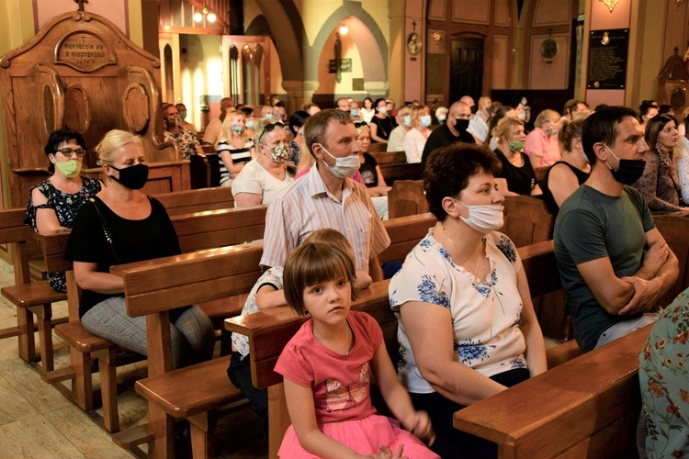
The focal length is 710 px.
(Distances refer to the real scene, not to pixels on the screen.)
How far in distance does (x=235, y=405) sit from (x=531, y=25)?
17096 millimetres

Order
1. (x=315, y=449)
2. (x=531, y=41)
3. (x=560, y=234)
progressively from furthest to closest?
(x=531, y=41)
(x=560, y=234)
(x=315, y=449)

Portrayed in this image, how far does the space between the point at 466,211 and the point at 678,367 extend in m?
0.83

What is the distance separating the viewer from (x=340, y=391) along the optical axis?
2.09 metres

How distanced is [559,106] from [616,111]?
1501 centimetres

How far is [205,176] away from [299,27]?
7716 millimetres

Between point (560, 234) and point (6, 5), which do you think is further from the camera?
point (6, 5)

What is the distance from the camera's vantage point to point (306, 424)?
198 cm

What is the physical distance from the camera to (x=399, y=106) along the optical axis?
50.1 ft

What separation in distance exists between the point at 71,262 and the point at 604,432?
8.57 ft

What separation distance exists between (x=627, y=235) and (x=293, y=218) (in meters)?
1.33

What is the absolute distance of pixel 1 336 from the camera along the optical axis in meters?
4.25

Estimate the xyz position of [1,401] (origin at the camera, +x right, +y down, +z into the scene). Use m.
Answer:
(-1.76, 0.89, 3.68)

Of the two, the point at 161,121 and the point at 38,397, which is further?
the point at 161,121

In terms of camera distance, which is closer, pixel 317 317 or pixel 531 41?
pixel 317 317

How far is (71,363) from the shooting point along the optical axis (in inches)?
151

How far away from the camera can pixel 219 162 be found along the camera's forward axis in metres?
7.80

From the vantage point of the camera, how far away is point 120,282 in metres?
3.22

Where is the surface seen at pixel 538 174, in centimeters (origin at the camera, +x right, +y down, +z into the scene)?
(177, -50, 653)

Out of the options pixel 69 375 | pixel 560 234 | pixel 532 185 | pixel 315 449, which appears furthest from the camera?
pixel 532 185

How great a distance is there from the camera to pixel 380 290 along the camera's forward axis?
251cm

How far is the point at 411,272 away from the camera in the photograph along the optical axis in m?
2.22

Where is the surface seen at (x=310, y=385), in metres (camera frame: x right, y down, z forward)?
(-0.09, 0.44, 2.02)
